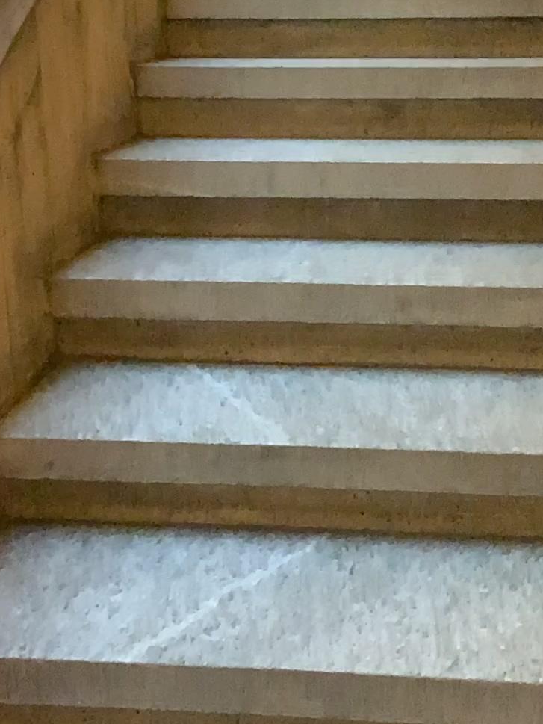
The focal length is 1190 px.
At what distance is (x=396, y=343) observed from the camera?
1.97 m

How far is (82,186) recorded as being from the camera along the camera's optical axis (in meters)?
2.21

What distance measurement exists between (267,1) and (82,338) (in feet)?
3.89

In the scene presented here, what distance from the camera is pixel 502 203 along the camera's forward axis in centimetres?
216

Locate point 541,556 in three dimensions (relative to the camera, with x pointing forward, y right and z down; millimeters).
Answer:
(1646, 373, 268)

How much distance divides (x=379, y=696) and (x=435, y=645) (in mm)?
89

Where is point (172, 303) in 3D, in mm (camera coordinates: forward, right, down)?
(2024, -168, -98)

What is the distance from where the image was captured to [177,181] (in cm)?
222

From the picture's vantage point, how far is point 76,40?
7.09ft

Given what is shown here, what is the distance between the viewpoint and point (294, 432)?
170 cm

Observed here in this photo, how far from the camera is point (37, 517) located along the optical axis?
1.78m

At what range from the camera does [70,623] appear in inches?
59.3

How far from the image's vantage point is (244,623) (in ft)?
4.91

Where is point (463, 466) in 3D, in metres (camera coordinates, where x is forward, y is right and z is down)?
(1.65, 0.27, 0.14)
